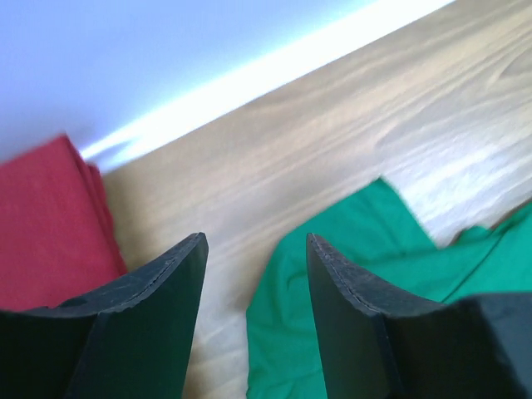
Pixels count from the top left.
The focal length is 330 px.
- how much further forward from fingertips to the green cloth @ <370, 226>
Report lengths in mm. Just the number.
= 43
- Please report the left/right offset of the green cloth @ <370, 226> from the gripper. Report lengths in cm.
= right 7.4
